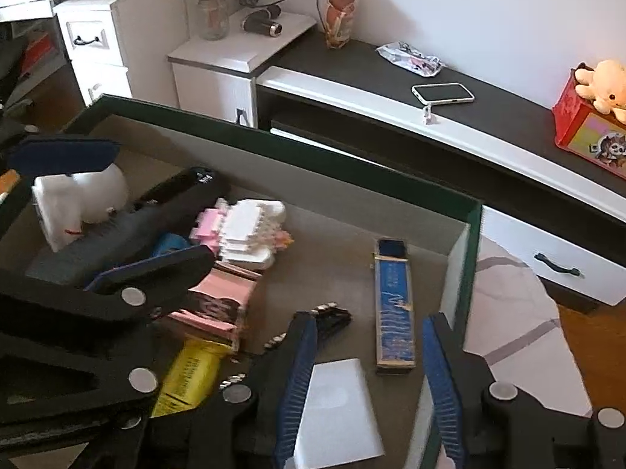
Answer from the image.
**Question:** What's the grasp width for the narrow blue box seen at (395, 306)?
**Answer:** about 0.02m

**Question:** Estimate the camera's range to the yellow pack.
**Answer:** about 0.16m

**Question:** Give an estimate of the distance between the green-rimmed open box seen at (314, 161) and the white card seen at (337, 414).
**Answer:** about 0.14m

